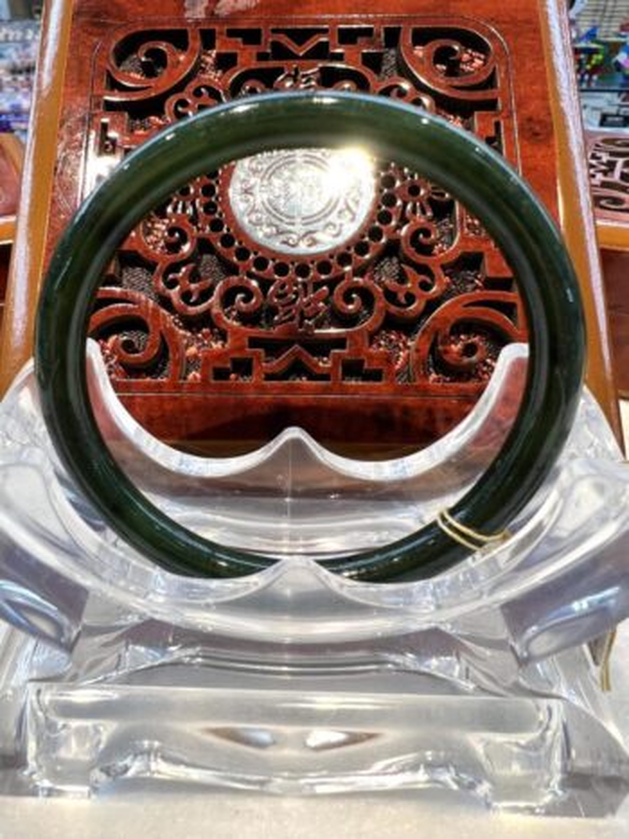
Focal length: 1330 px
the green jade bangle at (317,130) range from camera = 7.0 inches.
the circular medallion carving at (302,198) vs pixel (374,719) farther = The circular medallion carving at (302,198).
the green jade bangle at (317,130)–the circular medallion carving at (302,198) distance = 2.7 inches.
pixel (193,146) depth = 7.0 inches.
